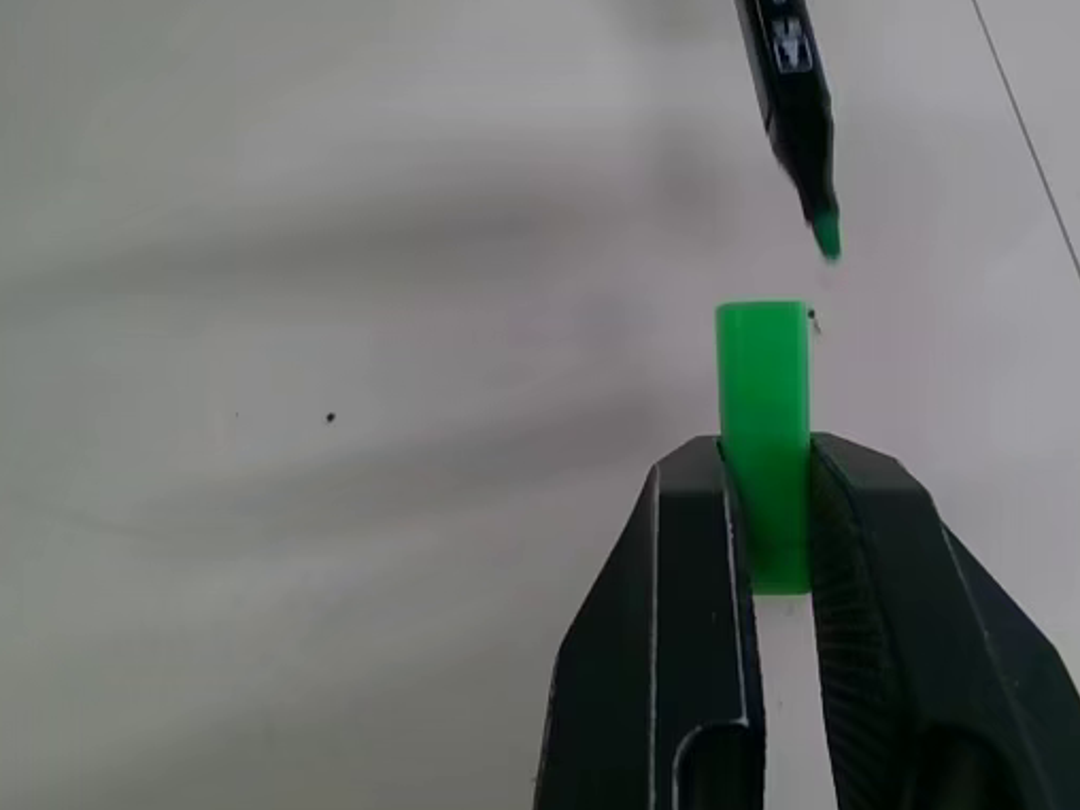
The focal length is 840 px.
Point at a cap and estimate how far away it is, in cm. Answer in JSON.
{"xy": [764, 426], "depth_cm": 9.4}
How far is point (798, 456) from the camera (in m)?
0.093
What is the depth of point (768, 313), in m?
0.095
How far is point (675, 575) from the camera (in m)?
0.069
